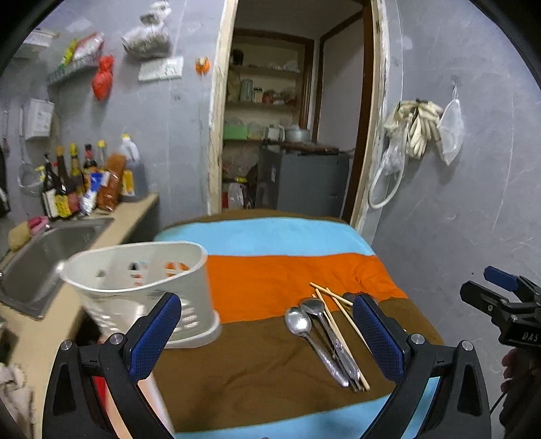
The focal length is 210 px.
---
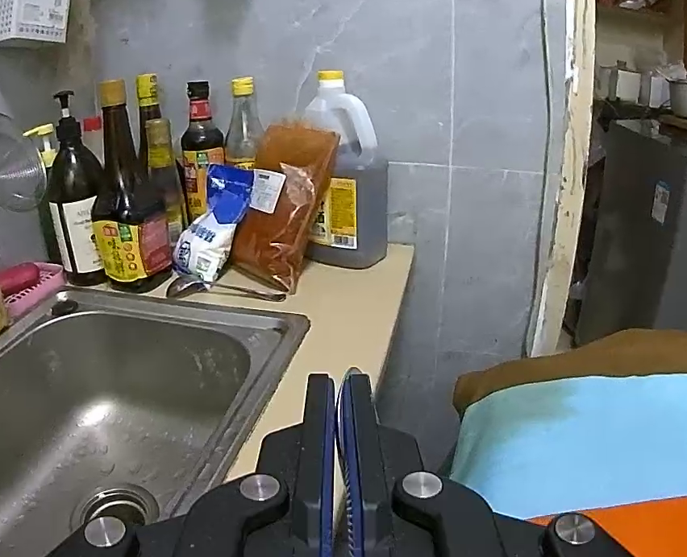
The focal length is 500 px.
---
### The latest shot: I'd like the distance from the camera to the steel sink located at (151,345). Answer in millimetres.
Roughly 562 millimetres.

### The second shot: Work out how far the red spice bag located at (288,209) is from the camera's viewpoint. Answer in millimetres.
It's roughly 589 millimetres from the lens.

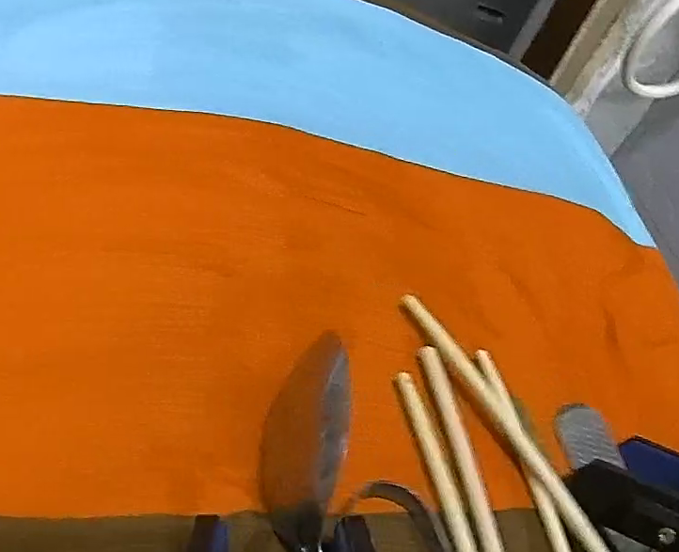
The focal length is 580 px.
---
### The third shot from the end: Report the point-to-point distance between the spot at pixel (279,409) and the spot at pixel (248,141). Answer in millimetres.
It comes to 2092 millimetres.

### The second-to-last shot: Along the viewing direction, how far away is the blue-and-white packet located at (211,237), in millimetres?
I'd say 613 millimetres.

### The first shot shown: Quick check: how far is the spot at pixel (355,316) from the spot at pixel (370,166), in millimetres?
961 millimetres

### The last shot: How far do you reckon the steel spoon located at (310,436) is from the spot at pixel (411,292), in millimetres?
Looks like 80 millimetres.

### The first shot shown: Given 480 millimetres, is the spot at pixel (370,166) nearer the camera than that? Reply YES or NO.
NO

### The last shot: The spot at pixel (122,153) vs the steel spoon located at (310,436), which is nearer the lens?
It looks like the steel spoon located at (310,436) is nearer.

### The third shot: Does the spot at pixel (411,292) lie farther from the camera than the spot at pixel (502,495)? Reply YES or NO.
YES

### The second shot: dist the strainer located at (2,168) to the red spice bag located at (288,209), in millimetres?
Around 402 millimetres.

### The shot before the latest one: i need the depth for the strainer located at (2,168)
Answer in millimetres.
The camera is 545 millimetres from the strainer located at (2,168).

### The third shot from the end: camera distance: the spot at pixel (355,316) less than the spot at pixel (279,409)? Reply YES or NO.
YES

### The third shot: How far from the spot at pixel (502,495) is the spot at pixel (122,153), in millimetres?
Around 164 millimetres, point to point.

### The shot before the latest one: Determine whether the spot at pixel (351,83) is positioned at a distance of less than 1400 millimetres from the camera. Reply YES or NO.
YES

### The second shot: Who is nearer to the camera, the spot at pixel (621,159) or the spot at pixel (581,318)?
The spot at pixel (621,159) is nearer the lens.

